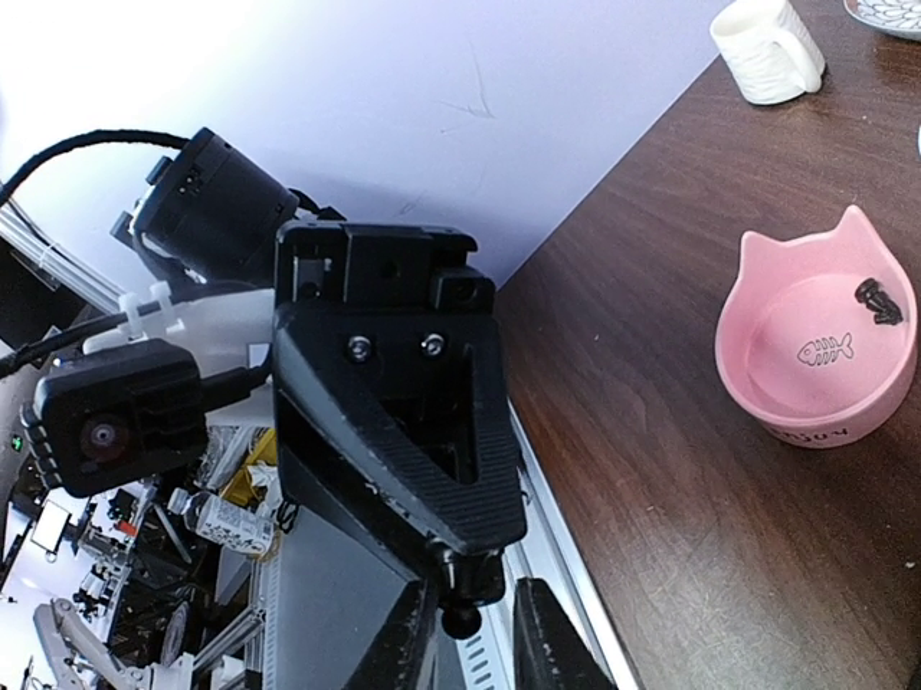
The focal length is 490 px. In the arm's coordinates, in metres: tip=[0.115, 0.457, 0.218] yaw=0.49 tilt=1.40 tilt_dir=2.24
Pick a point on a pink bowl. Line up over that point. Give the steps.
Pink bowl: at (808, 362)
Spot straight below the gripper: (475, 602)
Error right in the picture ≈ 0.092 m
Error up in the picture ≈ 0.143 m
Picture right, in the arm's axes = (cos(yaw), sin(yaw)) = (cos(0.49), sin(0.49)) = (0.882, 0.471)
Picture up, in the arm's axes = (-sin(yaw), cos(yaw)) = (-0.471, 0.882)
Move = error right * picture right + error up * picture up = 0.092 * (0.882, 0.471) + 0.143 * (-0.471, 0.882) = (0.014, 0.169) m
Goal = tip + move = (0.115, 0.457) + (0.014, 0.169) = (0.129, 0.626) m
Distance to move = sqrt(0.014^2 + 0.169^2) = 0.170 m
Lined up already (within 0.02 m)? 0.170 >= 0.02, so no
